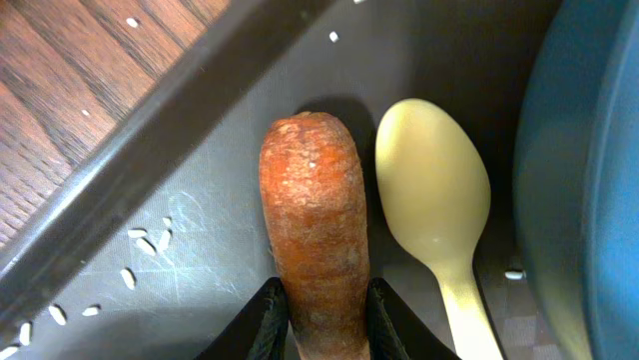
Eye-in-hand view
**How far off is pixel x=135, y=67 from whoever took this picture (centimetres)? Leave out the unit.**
9.2

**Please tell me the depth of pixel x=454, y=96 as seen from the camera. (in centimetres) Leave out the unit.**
10.0

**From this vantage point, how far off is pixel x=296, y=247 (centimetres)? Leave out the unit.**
8.2

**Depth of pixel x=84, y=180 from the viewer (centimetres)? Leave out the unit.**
9.4

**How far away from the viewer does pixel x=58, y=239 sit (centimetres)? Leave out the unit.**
9.4

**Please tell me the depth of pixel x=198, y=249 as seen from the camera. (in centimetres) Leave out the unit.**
10.0

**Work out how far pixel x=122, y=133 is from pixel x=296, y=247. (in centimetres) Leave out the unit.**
6.1

